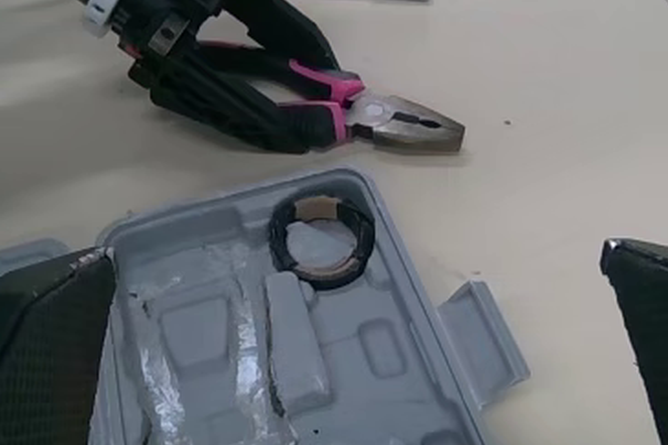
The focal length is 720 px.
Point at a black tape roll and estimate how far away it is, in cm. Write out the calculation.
Position in the image: (310, 207)
Edges: (272, 215), (365, 261)
Size in pixels = √((365 − 272)² + (261 − 215)²) = 104 px
Real size ≈ 4.5 cm
Distance = focal length × real size ÷ size in pixels = 720 × 4.5 ÷ 104 = 31.2 cm
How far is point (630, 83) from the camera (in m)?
0.35
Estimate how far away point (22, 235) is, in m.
0.33
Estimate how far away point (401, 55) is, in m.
0.38
